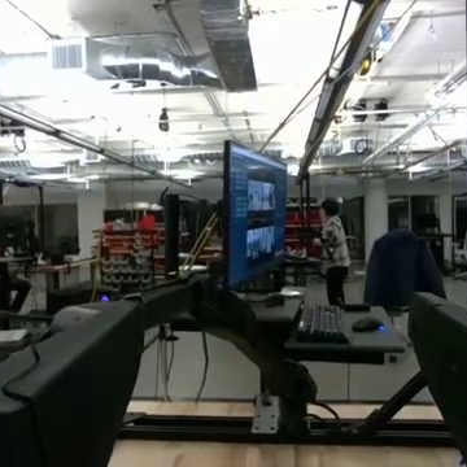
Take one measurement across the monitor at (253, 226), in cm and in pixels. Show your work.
Physical size ≈ 41.8 cm
Endpoints: (252, 278), (255, 152)
Size in the image = sqrt((255 - 252)^2 + (278 - 152)^2) = 126 px
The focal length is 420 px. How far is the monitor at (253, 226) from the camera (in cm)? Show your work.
Distance from the camera = focal length * physical size / size in the image = 420 * 41.8 / 126 = 139.3 cm
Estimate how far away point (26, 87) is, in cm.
430.5
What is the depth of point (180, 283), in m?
0.575
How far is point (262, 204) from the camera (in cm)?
149.4
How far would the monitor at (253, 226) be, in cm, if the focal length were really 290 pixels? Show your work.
Distance from the camera = focal length * physical size / size in the image = 290 * 41.8 / 126 = 96.2 cm
